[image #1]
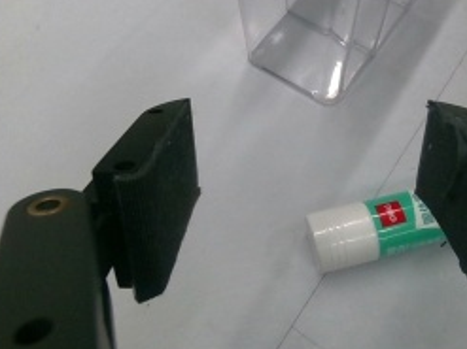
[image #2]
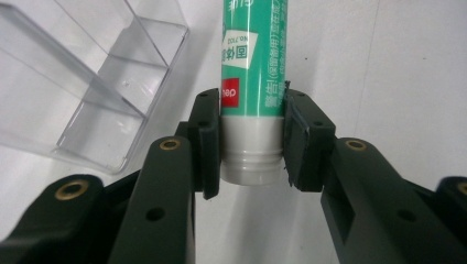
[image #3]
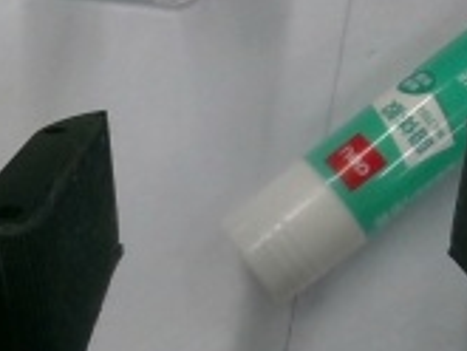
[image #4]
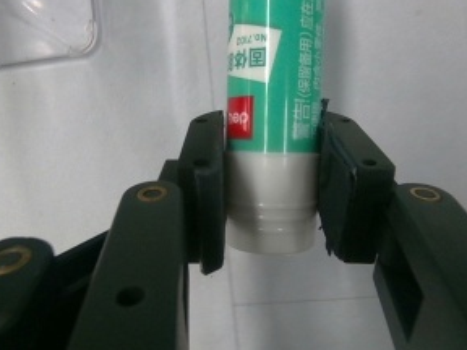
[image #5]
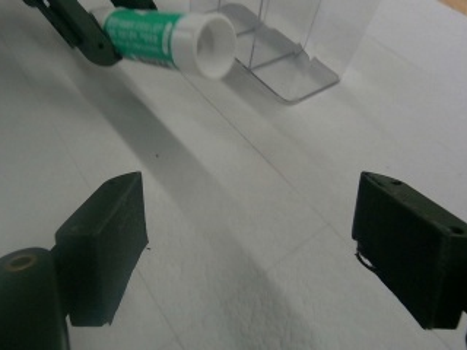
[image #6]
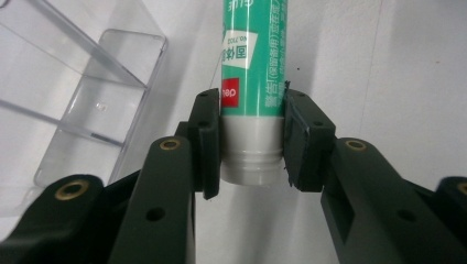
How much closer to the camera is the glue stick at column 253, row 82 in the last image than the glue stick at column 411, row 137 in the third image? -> 2.4 in
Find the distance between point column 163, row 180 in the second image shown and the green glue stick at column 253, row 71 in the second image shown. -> 1.8 in
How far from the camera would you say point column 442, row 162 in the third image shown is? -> 5.5 in
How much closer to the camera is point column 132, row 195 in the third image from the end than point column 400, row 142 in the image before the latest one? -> 5.7 in
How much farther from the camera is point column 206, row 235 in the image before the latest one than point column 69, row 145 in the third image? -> 2.3 in
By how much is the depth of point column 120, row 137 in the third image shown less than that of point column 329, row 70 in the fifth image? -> 2.1 in
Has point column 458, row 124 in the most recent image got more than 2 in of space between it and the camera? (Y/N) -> Y
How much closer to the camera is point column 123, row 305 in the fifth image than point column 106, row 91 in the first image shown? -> 4.0 in
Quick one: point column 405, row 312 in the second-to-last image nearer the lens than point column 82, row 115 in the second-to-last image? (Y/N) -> Y
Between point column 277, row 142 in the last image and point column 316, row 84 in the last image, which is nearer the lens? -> Point column 277, row 142 in the last image
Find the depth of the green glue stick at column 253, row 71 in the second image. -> 3.1 in
